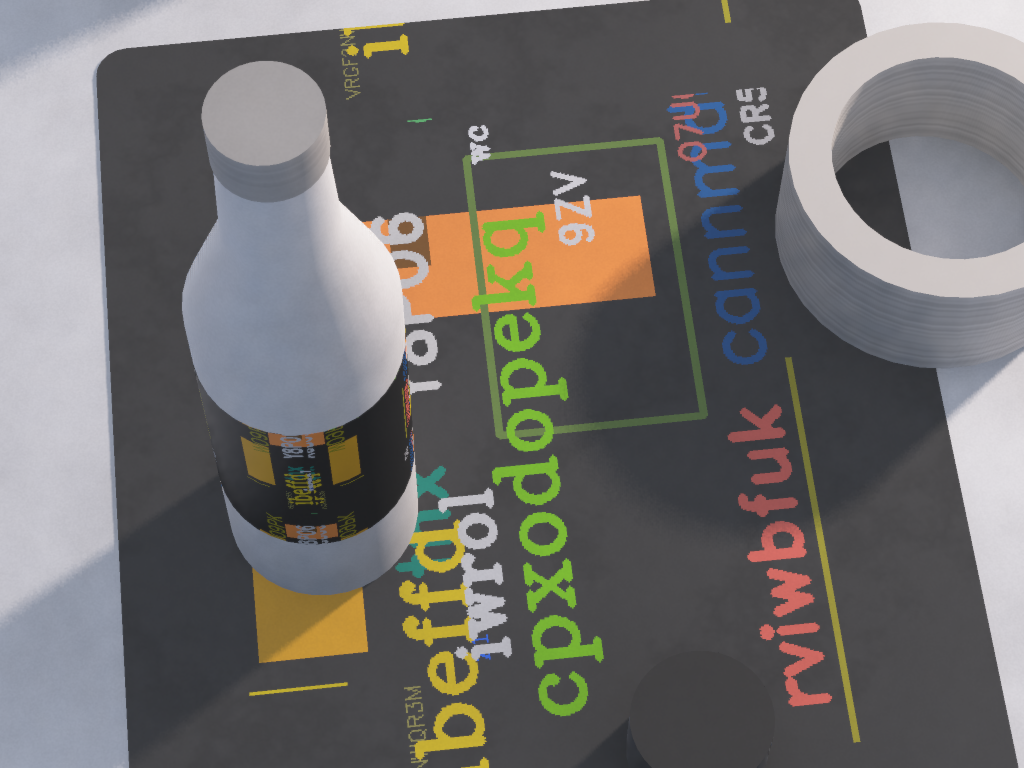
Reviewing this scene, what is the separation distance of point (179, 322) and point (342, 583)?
112 millimetres

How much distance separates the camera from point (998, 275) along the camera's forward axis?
0.826 m

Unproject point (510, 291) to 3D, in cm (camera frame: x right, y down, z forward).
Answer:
(-0.1, -3.1, 87.8)

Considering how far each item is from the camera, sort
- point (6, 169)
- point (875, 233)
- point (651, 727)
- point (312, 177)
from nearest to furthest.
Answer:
point (312, 177) < point (651, 727) < point (875, 233) < point (6, 169)

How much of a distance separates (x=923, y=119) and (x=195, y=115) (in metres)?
0.249

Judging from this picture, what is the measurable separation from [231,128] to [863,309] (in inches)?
11.04

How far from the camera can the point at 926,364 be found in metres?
0.864

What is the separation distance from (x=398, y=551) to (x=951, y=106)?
0.241 metres

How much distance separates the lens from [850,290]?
2.763 feet

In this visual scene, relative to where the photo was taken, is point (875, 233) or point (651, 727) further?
point (875, 233)

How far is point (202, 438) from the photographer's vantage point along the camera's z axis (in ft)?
2.801

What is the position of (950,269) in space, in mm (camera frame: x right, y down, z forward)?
(137, -36, 827)

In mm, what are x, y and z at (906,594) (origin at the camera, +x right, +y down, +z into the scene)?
(124, 66, 829)

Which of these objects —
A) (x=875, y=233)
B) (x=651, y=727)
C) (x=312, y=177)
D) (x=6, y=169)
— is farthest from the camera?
(x=6, y=169)

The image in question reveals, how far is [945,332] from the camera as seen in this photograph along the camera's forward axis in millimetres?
844

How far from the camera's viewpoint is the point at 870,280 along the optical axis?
0.830m

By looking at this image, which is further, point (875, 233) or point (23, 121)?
point (23, 121)

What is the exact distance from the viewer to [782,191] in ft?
2.843

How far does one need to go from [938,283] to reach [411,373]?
17.3cm

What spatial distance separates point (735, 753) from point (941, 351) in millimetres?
160

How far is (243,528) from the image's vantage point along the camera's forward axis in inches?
31.78

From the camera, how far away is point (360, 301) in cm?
69.7
